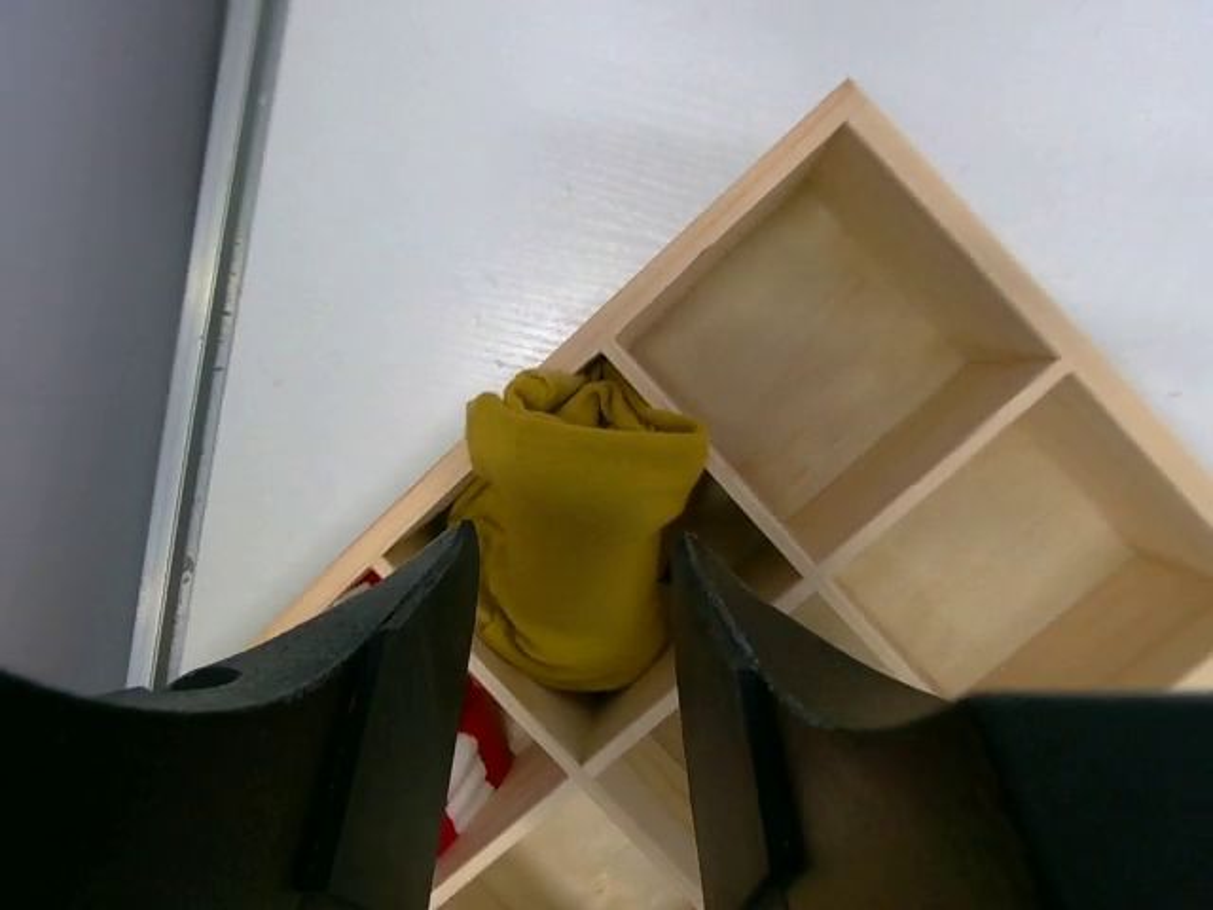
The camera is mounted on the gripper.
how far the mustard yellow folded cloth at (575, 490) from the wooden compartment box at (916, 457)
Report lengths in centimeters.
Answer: 8.7 cm
